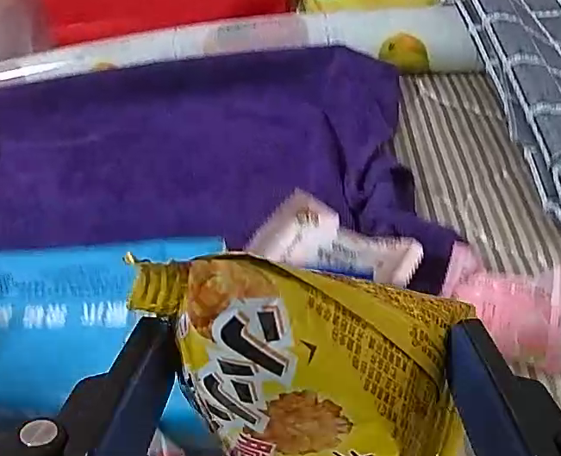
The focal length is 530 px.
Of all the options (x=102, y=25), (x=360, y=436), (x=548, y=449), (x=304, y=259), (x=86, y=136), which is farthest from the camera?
(x=102, y=25)

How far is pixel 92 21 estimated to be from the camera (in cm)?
44.8

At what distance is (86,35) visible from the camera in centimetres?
45.6

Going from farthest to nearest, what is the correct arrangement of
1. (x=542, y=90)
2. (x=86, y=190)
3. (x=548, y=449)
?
(x=86, y=190) → (x=542, y=90) → (x=548, y=449)

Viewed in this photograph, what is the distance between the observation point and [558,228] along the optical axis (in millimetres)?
296

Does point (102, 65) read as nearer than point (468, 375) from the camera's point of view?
No

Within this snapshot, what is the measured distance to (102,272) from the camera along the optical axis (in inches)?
8.91

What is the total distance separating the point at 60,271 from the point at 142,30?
0.990 feet

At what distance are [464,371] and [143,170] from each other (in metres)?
0.304

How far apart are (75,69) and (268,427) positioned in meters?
0.397

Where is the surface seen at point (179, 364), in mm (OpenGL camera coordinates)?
(-21, -28, -107)

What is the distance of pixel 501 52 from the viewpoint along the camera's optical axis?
32.9 centimetres

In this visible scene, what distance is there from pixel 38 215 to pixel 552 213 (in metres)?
0.340

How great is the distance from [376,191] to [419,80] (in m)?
0.187

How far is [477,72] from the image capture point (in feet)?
1.389

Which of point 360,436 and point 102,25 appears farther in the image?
point 102,25

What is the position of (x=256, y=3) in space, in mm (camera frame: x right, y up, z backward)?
(-23, 193, -430)

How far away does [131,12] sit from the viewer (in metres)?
0.440

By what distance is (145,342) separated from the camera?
9.8cm

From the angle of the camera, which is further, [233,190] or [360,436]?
[233,190]

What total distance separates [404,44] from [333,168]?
144mm

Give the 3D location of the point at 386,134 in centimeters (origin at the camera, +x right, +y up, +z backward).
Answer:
(6.2, 5.5, -30.5)

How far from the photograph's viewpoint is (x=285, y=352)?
91mm
